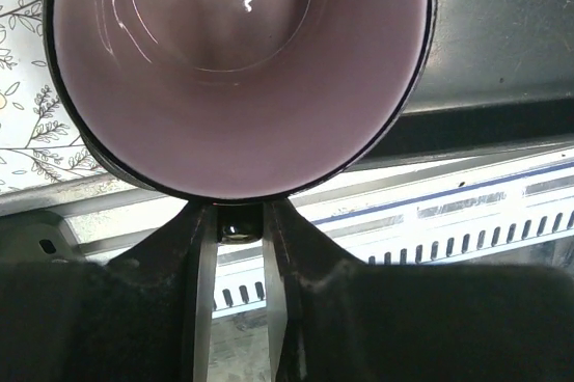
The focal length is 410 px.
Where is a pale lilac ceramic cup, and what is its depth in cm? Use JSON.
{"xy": [239, 28], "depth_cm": 15.4}
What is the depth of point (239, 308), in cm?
27.2
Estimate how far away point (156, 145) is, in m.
0.116
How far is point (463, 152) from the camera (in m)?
0.198
